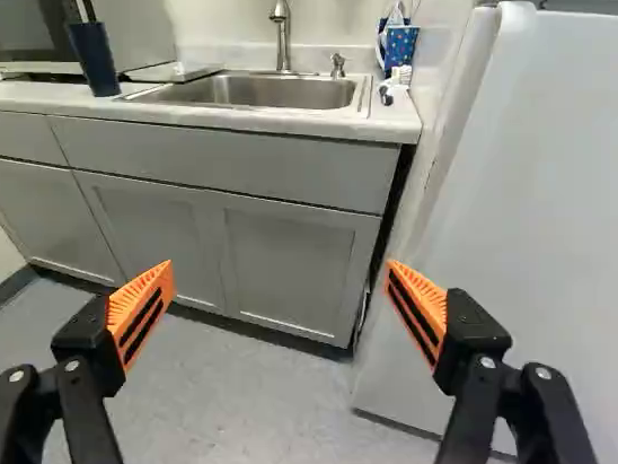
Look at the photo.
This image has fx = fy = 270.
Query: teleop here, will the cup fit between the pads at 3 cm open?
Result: No
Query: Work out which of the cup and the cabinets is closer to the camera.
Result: cup
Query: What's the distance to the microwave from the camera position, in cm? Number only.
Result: 71.8
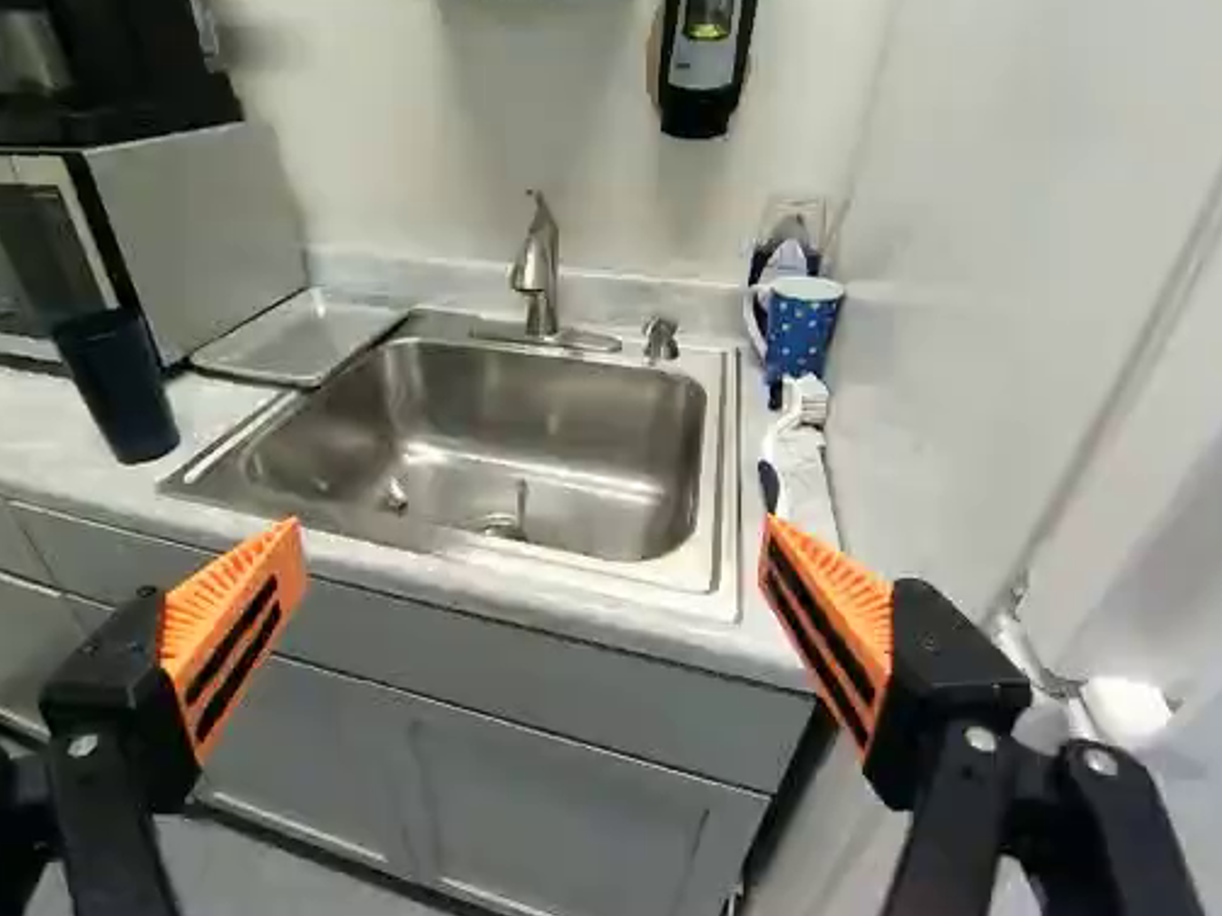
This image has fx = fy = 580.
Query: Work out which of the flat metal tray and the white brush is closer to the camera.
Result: white brush
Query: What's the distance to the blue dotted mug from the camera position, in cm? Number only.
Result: 71.9
